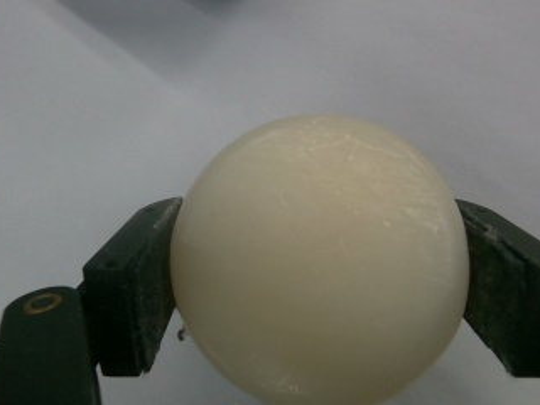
Q: Camera distance of point 490,181? Roughly is fine. Answer in a sentence.
A: The camera is separated from point 490,181 by 13cm.
Q: Point to the cream-coloured ball, then give the depth in cm. Write "n/a" for anything that's not in the picture.
A: 321,257, 8cm
Q: How far from the camera would you say point 485,199 is? Roughly is fine. Answer in a sentence.
A: The camera is separated from point 485,199 by 13cm.
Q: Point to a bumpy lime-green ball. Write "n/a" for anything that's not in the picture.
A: n/a
